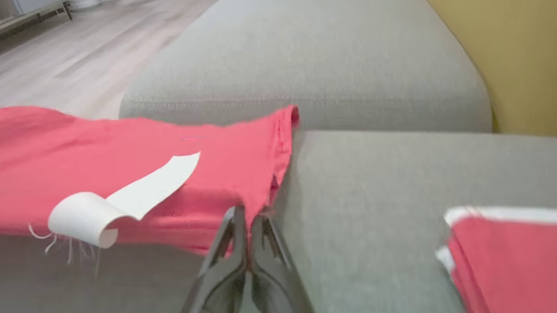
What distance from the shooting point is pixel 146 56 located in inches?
67.17

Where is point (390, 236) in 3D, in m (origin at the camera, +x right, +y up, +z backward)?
(0.066, -0.047, -0.198)

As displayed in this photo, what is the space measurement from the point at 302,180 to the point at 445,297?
0.117m

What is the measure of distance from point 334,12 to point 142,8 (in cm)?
252.9

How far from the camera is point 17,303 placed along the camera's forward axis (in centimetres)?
16.1

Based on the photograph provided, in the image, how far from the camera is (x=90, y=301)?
0.162 m

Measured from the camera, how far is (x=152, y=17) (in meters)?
2.378

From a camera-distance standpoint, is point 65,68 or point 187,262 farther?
point 65,68

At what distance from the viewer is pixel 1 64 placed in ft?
6.076

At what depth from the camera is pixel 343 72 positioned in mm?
468

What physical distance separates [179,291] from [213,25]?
606 mm

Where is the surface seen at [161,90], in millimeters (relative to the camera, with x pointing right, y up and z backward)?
(-176, 100, -495)

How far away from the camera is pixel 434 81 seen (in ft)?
1.480

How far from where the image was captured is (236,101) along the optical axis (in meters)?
0.468

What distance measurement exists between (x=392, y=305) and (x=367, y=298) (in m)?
0.012

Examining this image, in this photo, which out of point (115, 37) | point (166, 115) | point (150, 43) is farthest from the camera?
point (115, 37)

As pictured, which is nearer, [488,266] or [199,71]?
[488,266]
